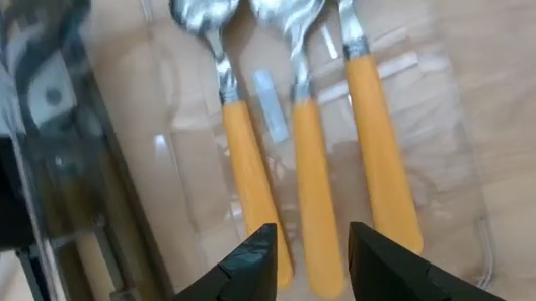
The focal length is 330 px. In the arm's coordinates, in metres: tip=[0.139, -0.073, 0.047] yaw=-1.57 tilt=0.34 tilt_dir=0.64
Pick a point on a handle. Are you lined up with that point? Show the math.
Handle: pixel (389, 189)
Spot straight below the gripper: (322, 209)
Gap right in the picture ≈ 0.032 m
Gap up in the picture ≈ 0.011 m
Picture right, in the arm's axes = (cos(yaw), sin(yaw)) = (cos(-1.57), sin(-1.57)) = (0.001, -1.000)
Picture up, in the arm's axes = (-sin(yaw), cos(yaw)) = (1.000, 0.001)
Move = gap right · picture right + gap up · picture up = 0.032 · (0.001, -1.000) + 0.011 · (1.000, 0.001) = (0.011, -0.032) m
New position = tip + move = (0.139, -0.073) + (0.011, -0.032) = (0.150, -0.105) m
Distance to move = √(0.011² + (-0.032)²) = 0.034 m
Lined up (within 0.02 m)? 0.034 ≥ 0.02, so no
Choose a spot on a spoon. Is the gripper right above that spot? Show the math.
Spoon: pixel (202, 13)
Spot straight below the gripper: (322, 209)
Gap right in the picture ≈ -0.067 m
Gap up in the picture ≈ 0.105 m
Picture right, in the arm's axes = (cos(yaw), sin(yaw)) = (cos(-1.57), sin(-1.57)) = (0.001, -1.000)
Picture up, in the arm's axes = (-sin(yaw), cos(yaw)) = (1.000, 0.001)
Move = gap right · picture right + gap up · picture up = -0.067 · (0.001, -1.000) + 0.105 · (1.000, 0.001) = (0.105, 0.067) m
New position = tip + move = (0.139, -0.073) + (0.105, 0.067) = (0.244, -0.006) m
Distance to move = √(0.105² + 0.067²) = 0.125 m
Lined up (within 0.02 m)? 0.125 ≥ 0.02, so no
